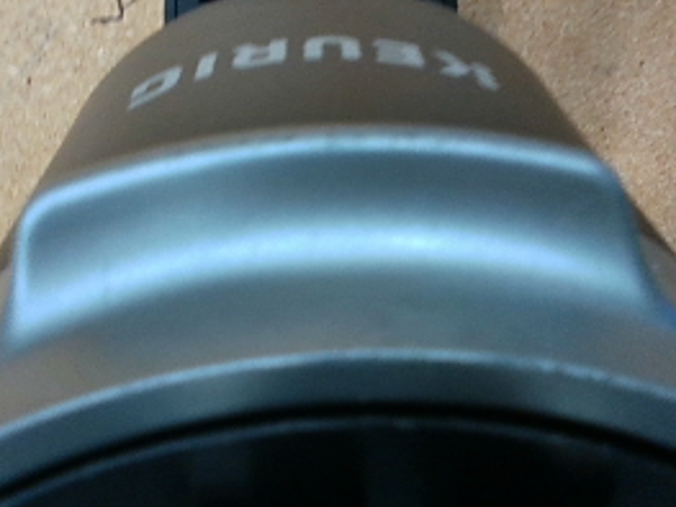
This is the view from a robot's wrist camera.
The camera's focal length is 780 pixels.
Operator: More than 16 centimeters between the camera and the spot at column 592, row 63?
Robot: yep
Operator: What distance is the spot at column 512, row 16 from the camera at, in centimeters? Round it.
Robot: 35
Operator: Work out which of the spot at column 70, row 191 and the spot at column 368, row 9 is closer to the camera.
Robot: spot at column 70, row 191
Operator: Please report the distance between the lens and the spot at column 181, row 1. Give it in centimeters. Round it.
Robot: 31
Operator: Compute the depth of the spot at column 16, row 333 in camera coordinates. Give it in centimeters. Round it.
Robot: 7
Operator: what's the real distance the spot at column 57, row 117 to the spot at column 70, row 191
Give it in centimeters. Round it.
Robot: 32
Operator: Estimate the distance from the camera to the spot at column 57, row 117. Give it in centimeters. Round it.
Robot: 37
